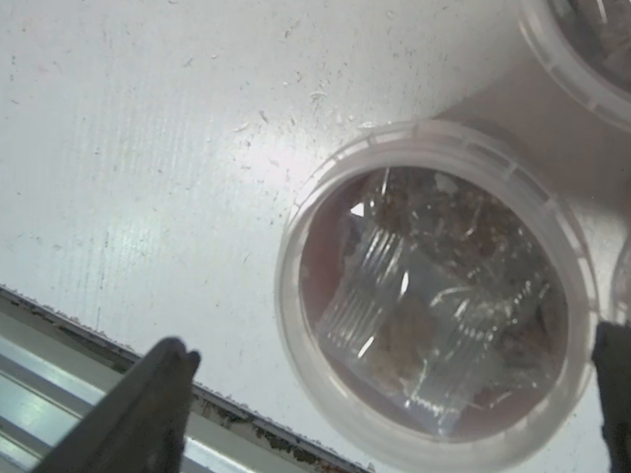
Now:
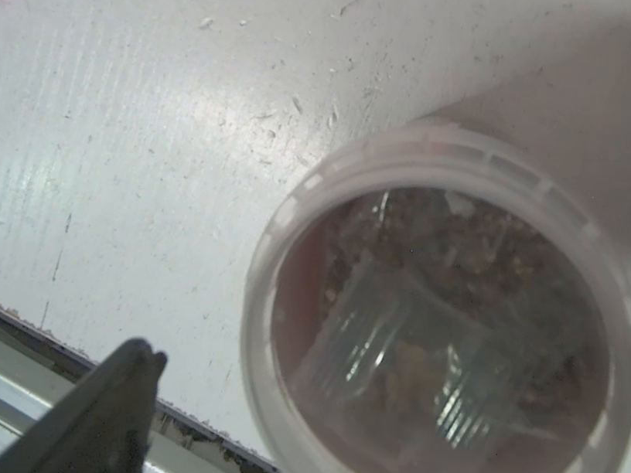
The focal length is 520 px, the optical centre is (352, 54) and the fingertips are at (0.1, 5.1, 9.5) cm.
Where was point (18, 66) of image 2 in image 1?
[57, 118]
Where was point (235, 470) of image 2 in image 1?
[267, 445]
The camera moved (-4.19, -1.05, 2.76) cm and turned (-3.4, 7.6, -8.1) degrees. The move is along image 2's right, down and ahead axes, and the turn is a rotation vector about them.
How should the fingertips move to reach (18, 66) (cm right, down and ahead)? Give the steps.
In image 1: (57, 118)
Lens distortion: small
With the camera's turn undone = (57, 118) rotated by (3.4, -7.6, 8.1) degrees = (-45, 40)
Disparity in x = -45 − 18 = -63 px
Pixels from centre = -45 − 352 = -397 px
Depth = (focal length × move right − pixels from centre × move ahead) ÷ disparity = (520 × (-4.19) − (-397) × 2.76) ÷ (-63) = (-2178.8 − (-1095.72)) ÷ (-63) = -1083.08 ÷ (-63) = 17.2 cm
Right of the camera = (x − centre x) × depth ÷ focal length = (18 − 352) × 17.2 ÷ 520 = -11.0 cm
Down from the camera = (y − centre y) × depth ÷ focal length = (66 − 54) × 17.2 ÷ 520 = 0.4 cm
Offset = (right, down, depth) − fingertips = (-11.0, 0.4, 17.2) − (0.1, 5.1, 9.5) = (-11.1, -4.7, 7.7) cm
Would closing now pinch that exact spot? no
